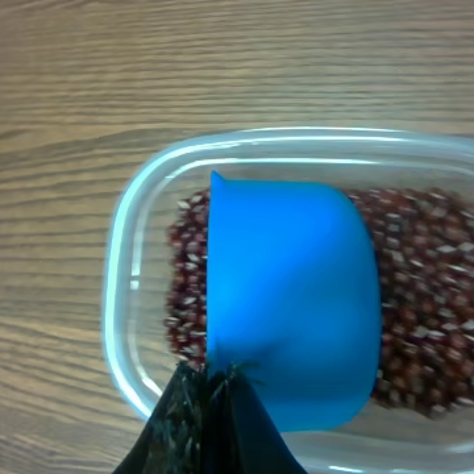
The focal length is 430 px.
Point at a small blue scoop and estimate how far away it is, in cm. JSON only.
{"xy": [294, 298], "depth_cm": 11.1}
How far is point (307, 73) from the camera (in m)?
0.229
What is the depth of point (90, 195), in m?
0.256
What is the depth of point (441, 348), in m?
0.164
